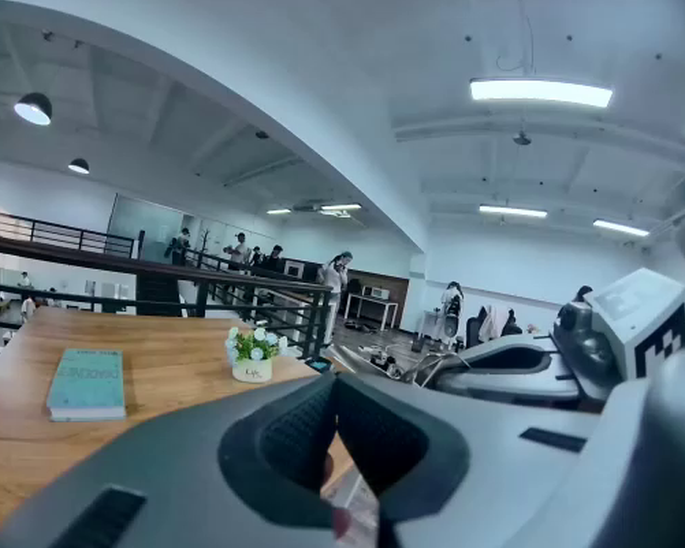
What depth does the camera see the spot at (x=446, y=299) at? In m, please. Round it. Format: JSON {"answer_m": 3.8}
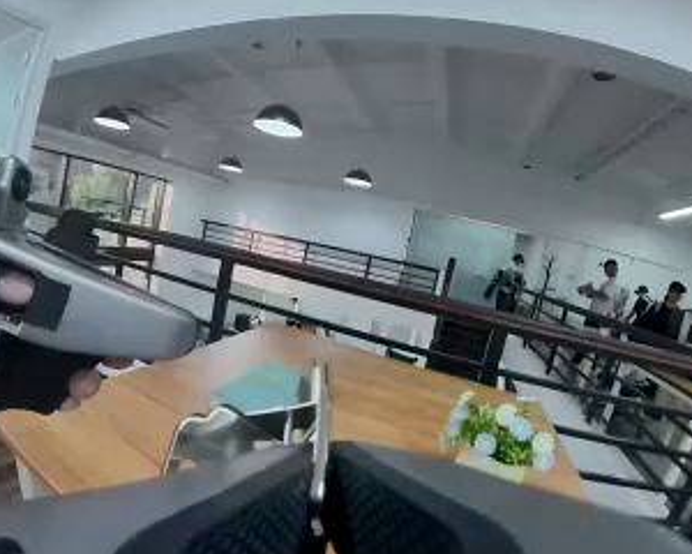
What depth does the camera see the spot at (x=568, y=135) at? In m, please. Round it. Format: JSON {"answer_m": 4.2}
